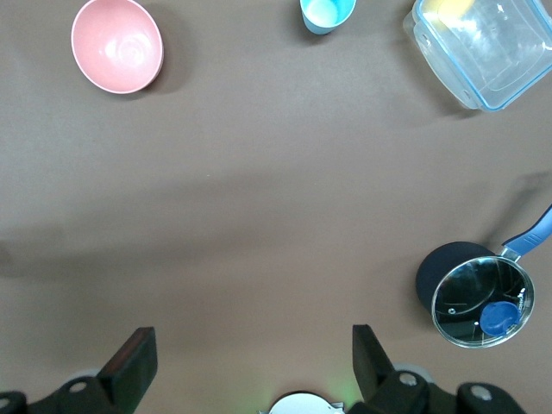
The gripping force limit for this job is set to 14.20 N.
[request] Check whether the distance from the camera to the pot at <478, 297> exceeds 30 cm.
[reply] yes
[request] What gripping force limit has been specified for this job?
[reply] 14.20 N.
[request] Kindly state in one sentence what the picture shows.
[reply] The picture shows a gripper's view of a bowl, a cup, a transparent container and a lidded pot resting on a plain surface.
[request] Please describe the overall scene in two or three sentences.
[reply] Several pieces of kitchenware are spread out on a plain grey-brown surface, including a bowl, a cup, a clear container and a pot with a glass lid. The two dark fingers of a gripper reach in from the bottom edge, with a white rounded object partly visible between them.
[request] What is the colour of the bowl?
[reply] Pink.
